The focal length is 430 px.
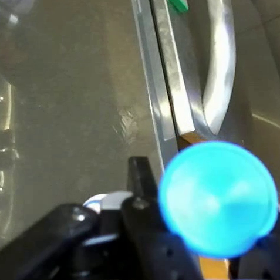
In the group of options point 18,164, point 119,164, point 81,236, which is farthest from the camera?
point 18,164

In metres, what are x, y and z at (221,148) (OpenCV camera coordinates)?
(0.024, 0.003, 0.131)

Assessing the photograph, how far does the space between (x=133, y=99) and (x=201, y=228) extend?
258mm

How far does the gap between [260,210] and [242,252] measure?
0.042 feet

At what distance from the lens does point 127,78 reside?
37.9 cm

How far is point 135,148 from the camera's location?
35.4 centimetres

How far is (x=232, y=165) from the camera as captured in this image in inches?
5.06

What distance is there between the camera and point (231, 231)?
11.8 cm

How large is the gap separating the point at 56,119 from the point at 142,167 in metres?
0.269

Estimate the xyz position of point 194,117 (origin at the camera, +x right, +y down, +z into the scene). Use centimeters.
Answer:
(4.8, -2.0, 39.2)

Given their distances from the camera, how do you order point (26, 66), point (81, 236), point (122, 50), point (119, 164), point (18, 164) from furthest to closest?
point (26, 66) > point (18, 164) > point (122, 50) > point (119, 164) > point (81, 236)

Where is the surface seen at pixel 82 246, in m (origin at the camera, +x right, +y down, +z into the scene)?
(-0.015, 0.028, 0.113)

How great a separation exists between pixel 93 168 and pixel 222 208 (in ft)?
0.844

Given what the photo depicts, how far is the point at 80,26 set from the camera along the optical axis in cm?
43.1

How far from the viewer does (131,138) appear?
0.359 m

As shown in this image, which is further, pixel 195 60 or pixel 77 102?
pixel 195 60

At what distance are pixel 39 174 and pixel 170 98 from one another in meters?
0.142

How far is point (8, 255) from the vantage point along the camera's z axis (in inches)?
3.91

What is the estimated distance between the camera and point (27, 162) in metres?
0.417

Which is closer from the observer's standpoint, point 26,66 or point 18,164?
point 18,164

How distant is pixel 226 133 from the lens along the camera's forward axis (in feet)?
1.515

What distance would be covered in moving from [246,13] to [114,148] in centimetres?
90.0

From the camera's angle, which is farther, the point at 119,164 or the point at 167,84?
the point at 167,84
